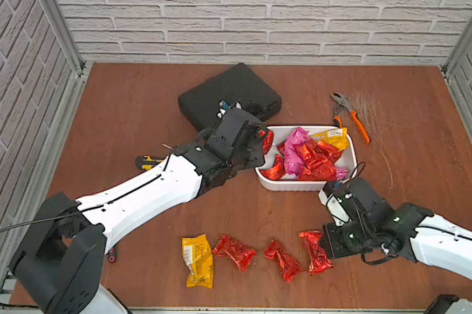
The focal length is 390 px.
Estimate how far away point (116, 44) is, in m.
1.21
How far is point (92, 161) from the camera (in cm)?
101.7
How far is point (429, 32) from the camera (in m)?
1.17
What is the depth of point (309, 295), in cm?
81.3
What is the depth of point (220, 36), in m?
1.18
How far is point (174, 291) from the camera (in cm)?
81.8
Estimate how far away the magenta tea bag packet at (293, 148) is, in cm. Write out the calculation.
True span ≈ 11.4 cm
Edges: (287, 170), (299, 127)
Span in pixels = √((299 − 287)² + (170 − 127)²) = 45 px
Distance from the camera = focal length × true span ÷ span in pixels = 390 × 11.4 ÷ 45 = 98.8 cm
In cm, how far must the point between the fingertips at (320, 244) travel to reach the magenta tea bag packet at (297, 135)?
26.4
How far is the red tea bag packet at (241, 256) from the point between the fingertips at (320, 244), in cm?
17.4
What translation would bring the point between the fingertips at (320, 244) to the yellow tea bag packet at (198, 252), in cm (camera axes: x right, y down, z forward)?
-26.2, 0.4, -3.6
